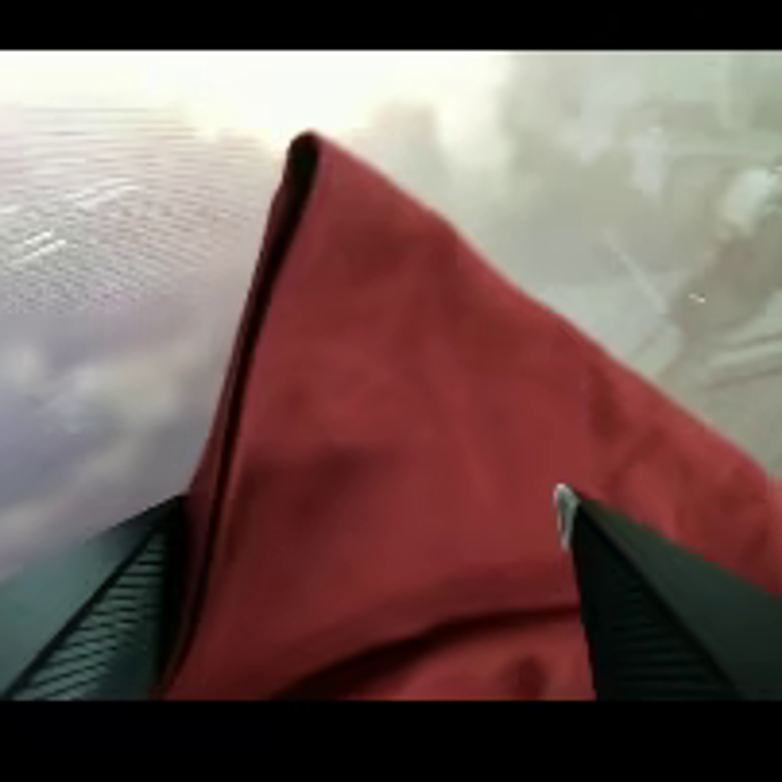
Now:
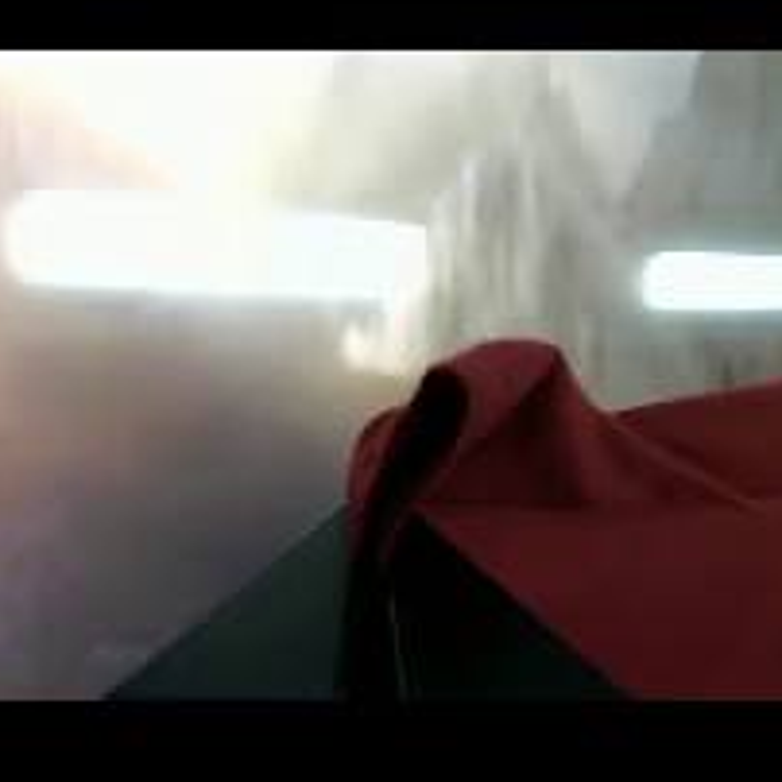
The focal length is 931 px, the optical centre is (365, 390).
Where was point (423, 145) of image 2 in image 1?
out of view
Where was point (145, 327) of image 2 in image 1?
out of view
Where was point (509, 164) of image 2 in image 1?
out of view
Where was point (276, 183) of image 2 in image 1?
out of view
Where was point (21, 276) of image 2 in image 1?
out of view
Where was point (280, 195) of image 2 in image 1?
out of view
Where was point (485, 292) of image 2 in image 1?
out of view
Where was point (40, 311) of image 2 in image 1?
out of view
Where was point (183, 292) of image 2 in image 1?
out of view
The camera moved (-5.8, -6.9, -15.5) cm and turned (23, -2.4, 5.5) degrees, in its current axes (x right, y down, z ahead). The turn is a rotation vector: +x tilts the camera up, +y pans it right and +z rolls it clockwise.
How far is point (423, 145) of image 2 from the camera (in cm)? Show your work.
Same point in image 1: out of view, so can't triangulate
Estimated depth ≈ 28.1 cm
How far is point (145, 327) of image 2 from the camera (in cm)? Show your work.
Same point in image 1: out of view, so can't triangulate
Estimated depth ≈ 24.1 cm
